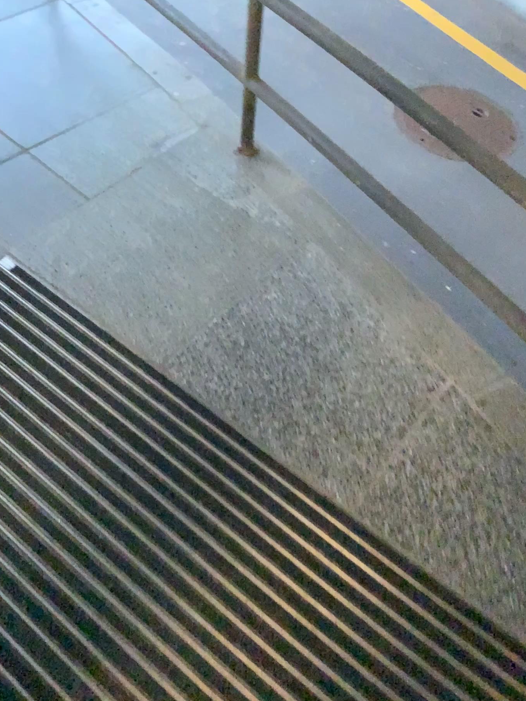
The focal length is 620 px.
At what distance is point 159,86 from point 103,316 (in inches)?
39.9

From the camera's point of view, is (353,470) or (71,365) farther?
(71,365)

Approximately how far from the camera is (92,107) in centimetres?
201

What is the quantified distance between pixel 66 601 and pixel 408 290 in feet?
3.66

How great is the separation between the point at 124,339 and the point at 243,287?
1.10 feet

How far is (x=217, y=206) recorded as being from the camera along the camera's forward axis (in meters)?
1.78

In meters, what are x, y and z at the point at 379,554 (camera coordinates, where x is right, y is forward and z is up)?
(0.23, 1.21, -0.40)

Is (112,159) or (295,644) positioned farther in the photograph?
(112,159)

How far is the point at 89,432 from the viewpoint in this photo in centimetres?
131

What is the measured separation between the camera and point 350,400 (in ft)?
4.64

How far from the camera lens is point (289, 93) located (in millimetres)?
3852

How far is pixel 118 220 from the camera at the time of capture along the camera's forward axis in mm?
1704

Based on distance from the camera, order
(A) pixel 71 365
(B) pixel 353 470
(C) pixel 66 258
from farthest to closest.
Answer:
(C) pixel 66 258 → (A) pixel 71 365 → (B) pixel 353 470

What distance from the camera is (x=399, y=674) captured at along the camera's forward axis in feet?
3.56

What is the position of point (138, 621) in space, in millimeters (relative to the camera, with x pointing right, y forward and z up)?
(-221, 1099, -481)

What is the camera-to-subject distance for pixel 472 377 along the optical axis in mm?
1490

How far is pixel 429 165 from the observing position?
354 centimetres

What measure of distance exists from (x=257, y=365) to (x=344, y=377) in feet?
0.68

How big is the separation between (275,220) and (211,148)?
0.37 m

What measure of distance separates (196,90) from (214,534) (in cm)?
156

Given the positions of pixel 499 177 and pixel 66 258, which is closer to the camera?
pixel 499 177

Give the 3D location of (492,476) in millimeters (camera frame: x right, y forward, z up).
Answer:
(493, 1328, -270)

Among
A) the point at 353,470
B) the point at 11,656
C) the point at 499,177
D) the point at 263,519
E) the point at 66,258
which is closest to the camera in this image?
the point at 11,656
